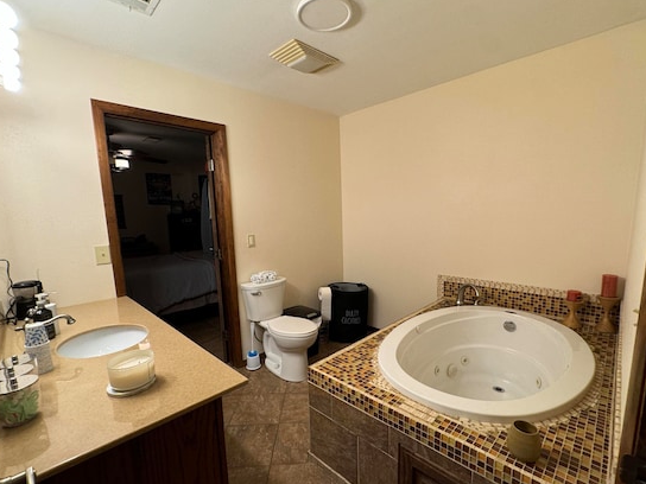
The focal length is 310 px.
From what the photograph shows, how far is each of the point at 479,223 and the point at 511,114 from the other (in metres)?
0.79

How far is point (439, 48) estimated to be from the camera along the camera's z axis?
78.4 inches

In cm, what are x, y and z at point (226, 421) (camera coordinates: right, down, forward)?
(-63, 119, 197)

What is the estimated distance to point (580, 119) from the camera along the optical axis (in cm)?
197

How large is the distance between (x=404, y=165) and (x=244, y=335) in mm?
2077

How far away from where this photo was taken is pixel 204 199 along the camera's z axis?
11.5 ft

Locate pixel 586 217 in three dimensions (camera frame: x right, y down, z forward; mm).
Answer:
(1716, -153, 1998)

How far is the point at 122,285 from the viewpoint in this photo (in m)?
1.99

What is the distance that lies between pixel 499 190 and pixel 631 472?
217 cm

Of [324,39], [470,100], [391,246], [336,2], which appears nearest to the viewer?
[336,2]

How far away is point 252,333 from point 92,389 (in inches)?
68.4

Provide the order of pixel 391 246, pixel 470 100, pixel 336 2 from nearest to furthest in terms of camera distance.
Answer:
pixel 336 2, pixel 470 100, pixel 391 246

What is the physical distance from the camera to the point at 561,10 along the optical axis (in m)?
1.65

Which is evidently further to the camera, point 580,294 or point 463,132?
point 463,132

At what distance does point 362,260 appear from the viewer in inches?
128

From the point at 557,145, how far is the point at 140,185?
6040 mm

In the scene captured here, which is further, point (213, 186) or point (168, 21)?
point (213, 186)

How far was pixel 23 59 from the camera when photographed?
1.68 metres

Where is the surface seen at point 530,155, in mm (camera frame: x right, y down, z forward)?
(1448, -594, 2167)

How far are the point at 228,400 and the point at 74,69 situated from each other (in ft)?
7.49

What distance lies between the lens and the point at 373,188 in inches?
121

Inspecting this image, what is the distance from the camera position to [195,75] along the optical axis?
228cm

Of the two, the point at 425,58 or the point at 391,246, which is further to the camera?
the point at 391,246
